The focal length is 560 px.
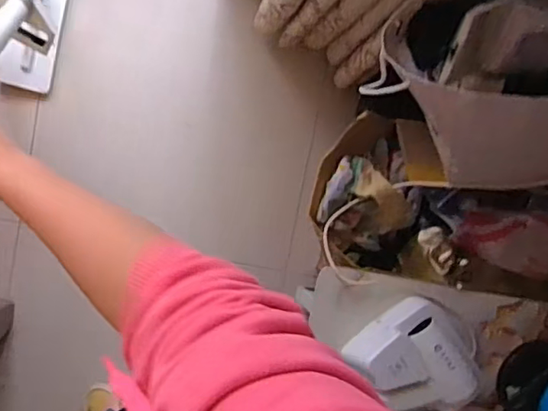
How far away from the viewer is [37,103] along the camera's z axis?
121.1 centimetres

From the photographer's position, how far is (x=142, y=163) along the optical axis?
1312mm

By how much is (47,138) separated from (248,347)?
43.01 inches

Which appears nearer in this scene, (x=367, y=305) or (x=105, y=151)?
(x=367, y=305)

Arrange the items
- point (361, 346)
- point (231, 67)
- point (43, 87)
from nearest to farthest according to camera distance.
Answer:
point (361, 346) → point (43, 87) → point (231, 67)

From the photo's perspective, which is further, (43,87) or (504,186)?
(43,87)

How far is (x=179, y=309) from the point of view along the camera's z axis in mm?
310

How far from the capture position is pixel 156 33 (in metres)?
1.277

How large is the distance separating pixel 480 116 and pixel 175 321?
69.9 centimetres

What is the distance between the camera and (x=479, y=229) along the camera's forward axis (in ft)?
2.998

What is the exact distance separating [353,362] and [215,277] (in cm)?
58.7

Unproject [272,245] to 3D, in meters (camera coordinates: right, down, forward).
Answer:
(-0.008, 0.098, 1.297)

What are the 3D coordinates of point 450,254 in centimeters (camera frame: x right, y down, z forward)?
(29.1, 8.5, 94.8)

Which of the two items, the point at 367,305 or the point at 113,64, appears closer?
the point at 367,305

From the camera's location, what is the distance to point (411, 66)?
720 millimetres

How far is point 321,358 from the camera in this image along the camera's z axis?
0.287 m

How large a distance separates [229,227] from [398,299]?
0.536 m

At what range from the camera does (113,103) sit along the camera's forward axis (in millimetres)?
1278

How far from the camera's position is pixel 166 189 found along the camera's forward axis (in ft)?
4.343

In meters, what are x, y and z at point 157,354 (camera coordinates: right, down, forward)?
(-0.066, 0.085, 0.303)

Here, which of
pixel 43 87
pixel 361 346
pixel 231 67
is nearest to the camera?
pixel 361 346

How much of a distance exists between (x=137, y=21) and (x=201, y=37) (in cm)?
14.3

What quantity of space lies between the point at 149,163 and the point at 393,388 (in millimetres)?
780
